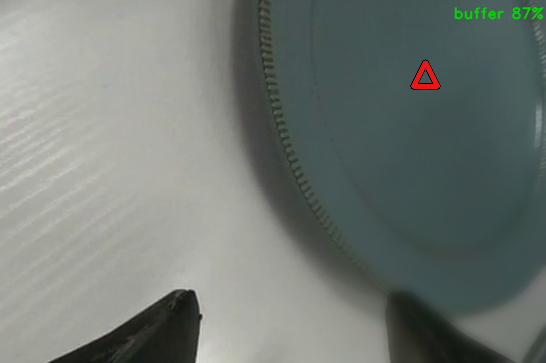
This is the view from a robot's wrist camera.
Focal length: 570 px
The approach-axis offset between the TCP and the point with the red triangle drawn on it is fourteen centimetres.
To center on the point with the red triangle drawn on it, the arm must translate right.
